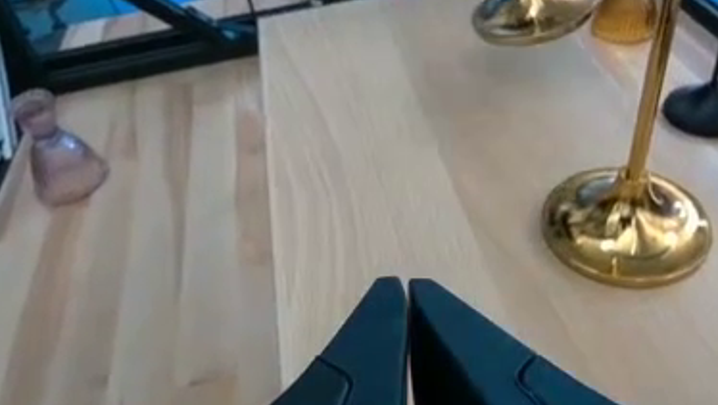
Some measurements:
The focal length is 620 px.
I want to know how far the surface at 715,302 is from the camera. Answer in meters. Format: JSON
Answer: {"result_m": 0.231}
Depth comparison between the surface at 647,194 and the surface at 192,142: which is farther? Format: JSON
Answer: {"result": "surface at 192,142"}
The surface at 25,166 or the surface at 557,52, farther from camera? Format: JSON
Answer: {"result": "surface at 25,166"}
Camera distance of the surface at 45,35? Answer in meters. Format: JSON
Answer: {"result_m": 0.746}
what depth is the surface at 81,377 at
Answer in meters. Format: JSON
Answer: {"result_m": 0.424}
